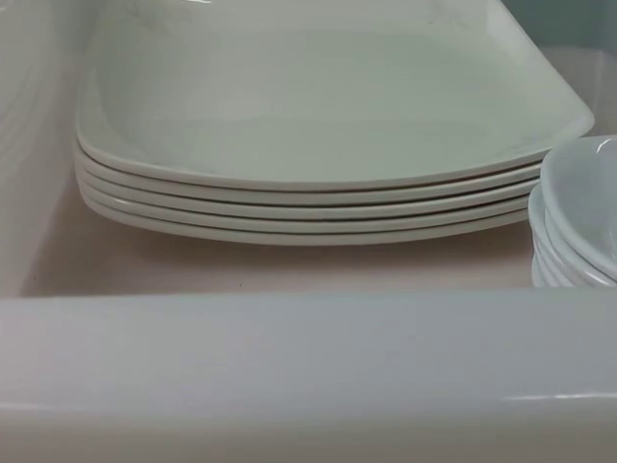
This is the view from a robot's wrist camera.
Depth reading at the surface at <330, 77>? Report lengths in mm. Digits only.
470
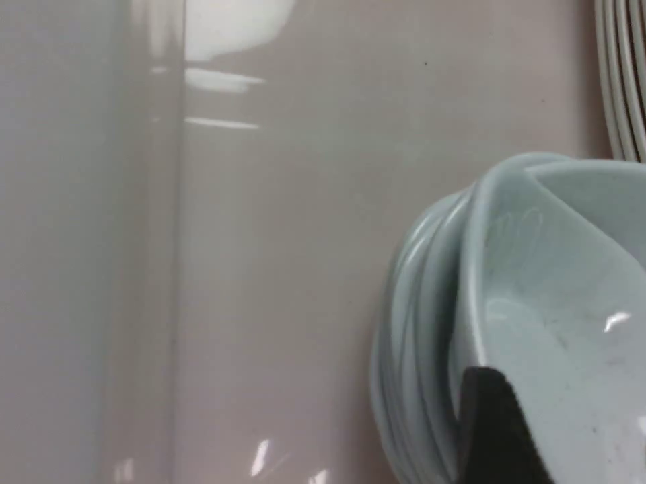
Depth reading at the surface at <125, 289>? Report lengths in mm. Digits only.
209
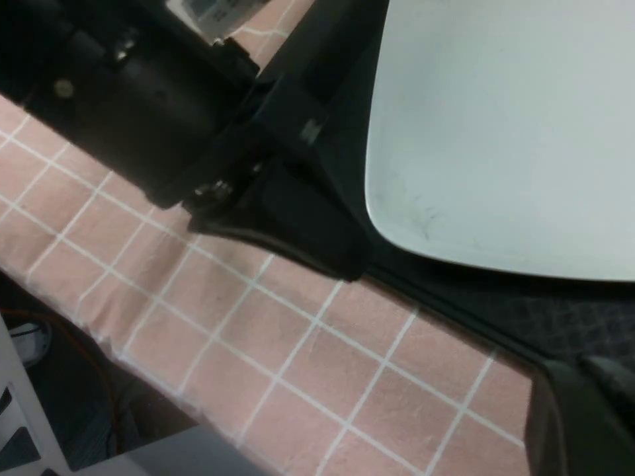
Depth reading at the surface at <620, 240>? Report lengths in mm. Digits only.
324
